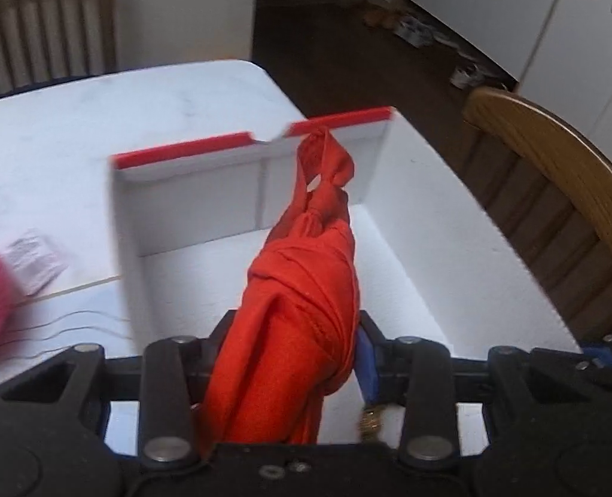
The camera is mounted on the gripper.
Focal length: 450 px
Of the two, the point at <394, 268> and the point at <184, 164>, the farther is the point at <394, 268>.
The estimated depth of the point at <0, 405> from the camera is 2.4 in.
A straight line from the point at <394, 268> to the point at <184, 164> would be 7.4 in long.
